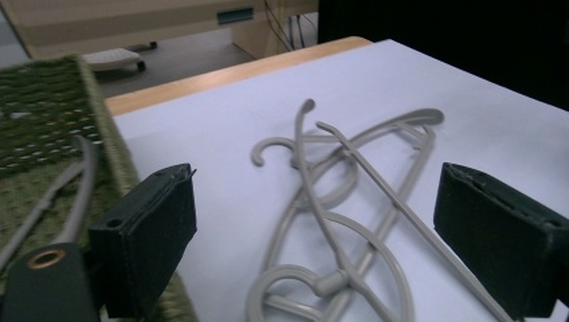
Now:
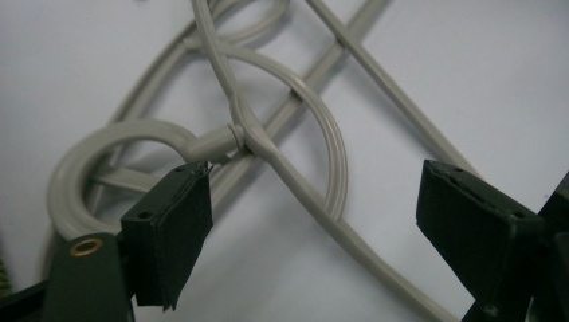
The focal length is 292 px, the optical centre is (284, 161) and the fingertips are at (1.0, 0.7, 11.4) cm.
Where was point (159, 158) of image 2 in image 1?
[288, 287]
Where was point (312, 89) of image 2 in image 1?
[381, 240]
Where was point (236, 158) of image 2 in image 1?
[342, 291]
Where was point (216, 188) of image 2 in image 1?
[332, 312]
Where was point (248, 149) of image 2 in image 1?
[349, 285]
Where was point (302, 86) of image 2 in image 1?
[376, 240]
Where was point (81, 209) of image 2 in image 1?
out of view
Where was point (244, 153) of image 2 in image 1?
[346, 287]
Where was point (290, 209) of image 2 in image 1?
out of view
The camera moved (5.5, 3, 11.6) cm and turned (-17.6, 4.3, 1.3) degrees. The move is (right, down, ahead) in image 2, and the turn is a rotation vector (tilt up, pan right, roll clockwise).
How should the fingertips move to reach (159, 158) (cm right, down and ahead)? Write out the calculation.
In image 1: (288, 287)
Lens distortion: small
Corrected for the turn = (288, 287) rotated by (17.6, -4.3, -1.3) degrees = (268, 191)
Disparity in x = 268 - 159 = 109 px
Pixels from centre = 268 - 284 = -16 px
Depth = (focal length * move right - pixels from centre * move ahead) / disparity = (292 * 5.5 - (-16) * 11.6) / 109 = (1606 - (-185.6)) / 109 = 1791.6 / 109 = 16.4 cm
Right of the camera = (x - centre x) * depth / focal length = (159 - 284) * 16.4 / 292 = -7.0 cm
Down from the camera = (y - centre y) * depth / focal length = (158 - 161) * 16.4 / 292 = -0.2 cm
From the fingertips = (right, down, depth) - fingertips = (-7.0, -0.2, 16.4) - (1.0, 0.7, 11.4) = (-8.0, -0.9, 5.0) cm
Between the fingers? no
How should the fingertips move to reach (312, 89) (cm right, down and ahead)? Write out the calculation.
In image 1: (381, 240)
Lens distortion: small
Corrected for the turn = (381, 240) rotated by (17.6, -4.3, -1.3) degrees = (355, 146)
Disparity in y = 146 - 89 = 57 px
Pixels from centre = 146 - 161 = -15 px
Depth = (focal length * move down - pixels from centre * move ahead) / disparity = (292 * 3 - (-15) * 11.6) / 57 = (876 - (-174)) / 57 = 1050 / 57 = 18.4 cm
Right of the camera = (x - centre x) * depth / focal length = (312 - 284) * 18.4 / 292 = 1.8 cm
Down from the camera = (y - centre y) * depth / focal length = (89 - 161) * 18.4 / 292 = -4.5 cm
From the fingertips = (right, down, depth) - fingertips = (1.8, -4.5, 18.4) - (1.0, 0.7, 11.4) = (0.8, -5.2, 7.0) cm
Between the fingers? no
